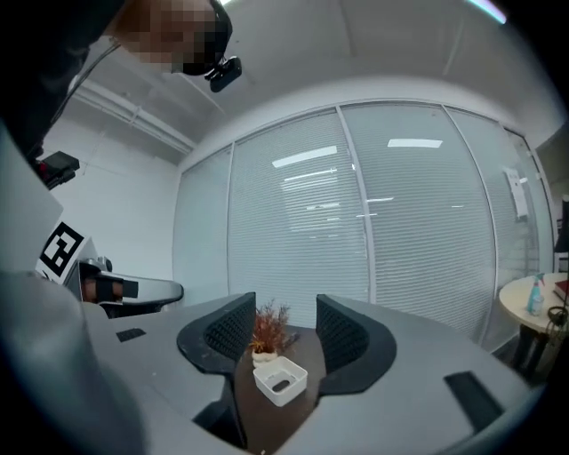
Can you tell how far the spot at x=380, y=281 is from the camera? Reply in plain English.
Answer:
Along the camera's viewing axis, the spot at x=380, y=281 is 0.624m out.
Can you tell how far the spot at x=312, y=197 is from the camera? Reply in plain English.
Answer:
Along the camera's viewing axis, the spot at x=312, y=197 is 0.858m out.
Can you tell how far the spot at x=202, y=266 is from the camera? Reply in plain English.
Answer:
Along the camera's viewing axis, the spot at x=202, y=266 is 1.151m out.
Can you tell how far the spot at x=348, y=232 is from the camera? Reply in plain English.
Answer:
Along the camera's viewing axis, the spot at x=348, y=232 is 0.743m out.
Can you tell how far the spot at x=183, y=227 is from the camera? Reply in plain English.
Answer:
Along the camera's viewing axis, the spot at x=183, y=227 is 1.352m out.
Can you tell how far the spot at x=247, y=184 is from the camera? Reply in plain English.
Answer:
Along the camera's viewing axis, the spot at x=247, y=184 is 1.079m out.
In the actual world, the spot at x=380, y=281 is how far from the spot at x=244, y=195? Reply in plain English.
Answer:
The distance of the spot at x=380, y=281 from the spot at x=244, y=195 is about 1.140m.
